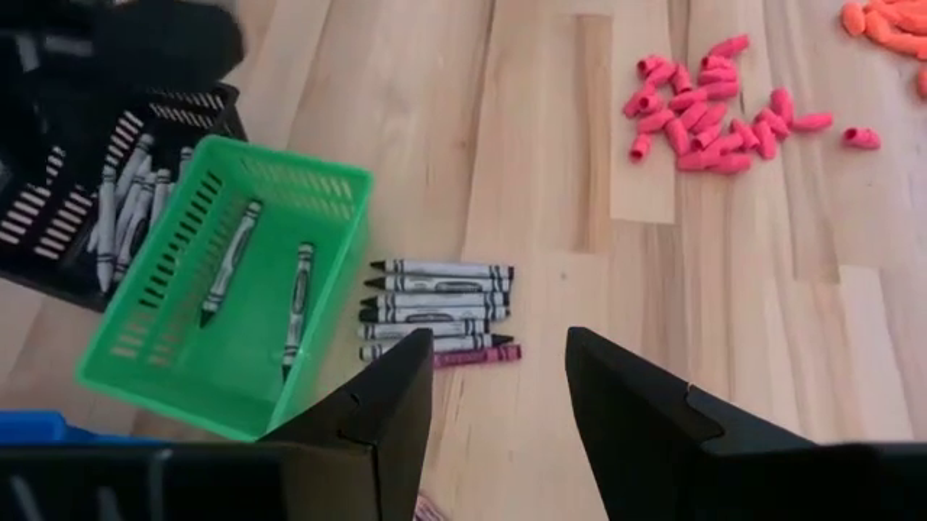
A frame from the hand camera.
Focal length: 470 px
I want to add a text label beside the grey crayon at (x=307, y=251) on its side facing the gripper. Should it go to the left or right of the grey crayon at (x=307, y=251)? -> right
A box must be placed so both the maroon crayon at (x=507, y=353) and the grey crayon at (x=307, y=251) are to its left in the image. Which one should it sit just beside, the grey crayon at (x=307, y=251) or the maroon crayon at (x=507, y=353)? -> the maroon crayon
Someone sharing the camera's viewpoint is told to glance toward the green basket at (x=197, y=374). With 12 o'clock straight ahead, should they glance nearer 3 o'clock or 9 o'clock? -> 9 o'clock
If we cropped this photo down to only its right half, would the green basket at (x=197, y=374) still be in it? -> no
